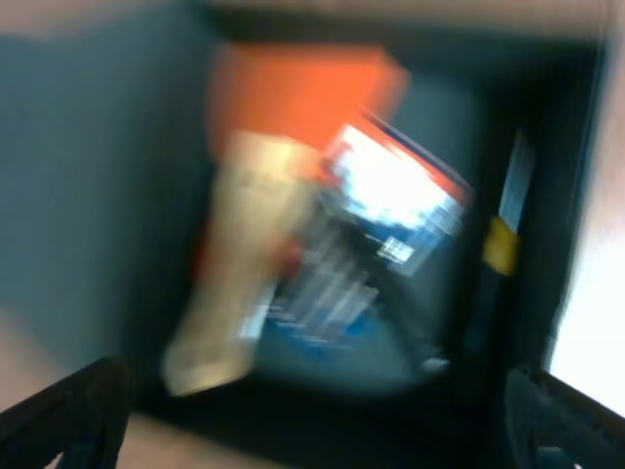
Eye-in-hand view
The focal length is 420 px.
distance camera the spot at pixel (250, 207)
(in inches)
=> roughly 10.8 inches
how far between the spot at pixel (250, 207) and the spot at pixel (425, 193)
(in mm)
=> roughly 110 millimetres
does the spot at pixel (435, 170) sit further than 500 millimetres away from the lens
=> no
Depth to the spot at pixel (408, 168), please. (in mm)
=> roughly 251 millimetres
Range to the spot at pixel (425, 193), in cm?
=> roughly 24.8 centimetres
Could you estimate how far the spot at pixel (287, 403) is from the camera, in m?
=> roughly 0.254 metres
